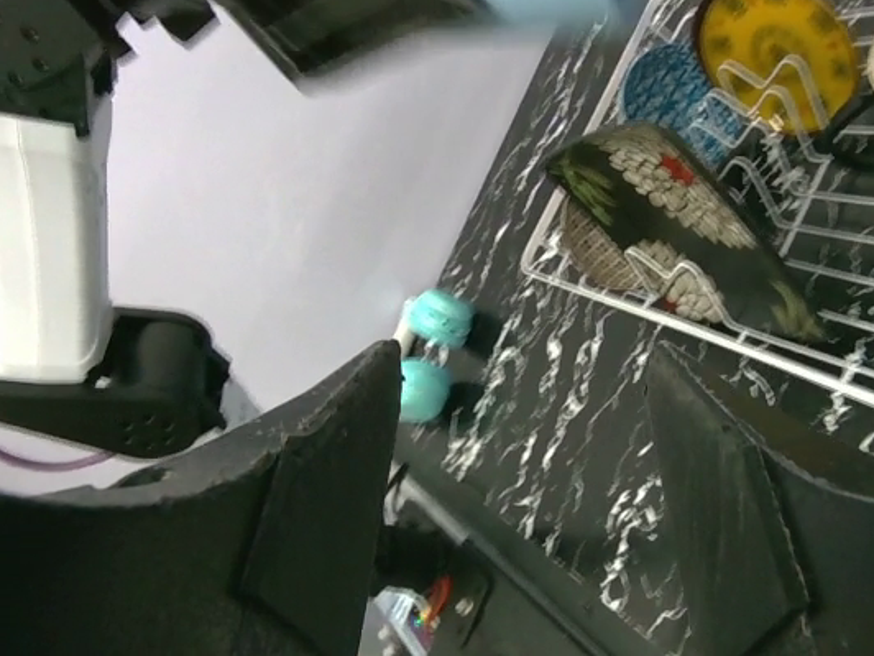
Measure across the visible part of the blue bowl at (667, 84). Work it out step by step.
Physical size ≈ 12.1 cm
Edges: (630, 69), (742, 131)
Size in the image = √((742 - 630)² + (131 - 69)²) = 128 px
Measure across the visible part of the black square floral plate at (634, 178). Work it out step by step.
Physical size ≈ 19.3 cm
Edges: (595, 132), (762, 331)
Size in the image = √((762 - 595)² + (331 - 132)²) = 260 px
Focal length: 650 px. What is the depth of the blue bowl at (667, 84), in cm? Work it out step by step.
Depth = focal length · physical size / size in the image = 650 · 12.1 / 128 = 61.4 cm
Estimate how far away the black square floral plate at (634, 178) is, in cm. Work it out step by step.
Depth = focal length · physical size / size in the image = 650 · 19.3 / 260 = 48.2 cm
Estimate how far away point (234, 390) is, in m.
0.488
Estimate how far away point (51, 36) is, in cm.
29.0
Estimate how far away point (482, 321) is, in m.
0.828
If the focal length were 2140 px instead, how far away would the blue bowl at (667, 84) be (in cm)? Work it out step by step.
Depth = focal length · physical size / size in the image = 2140 · 12.1 / 128 = 202.3 cm
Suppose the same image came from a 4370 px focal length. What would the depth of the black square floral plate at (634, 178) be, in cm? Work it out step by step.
Depth = focal length · physical size / size in the image = 4370 · 19.3 / 260 = 324.4 cm
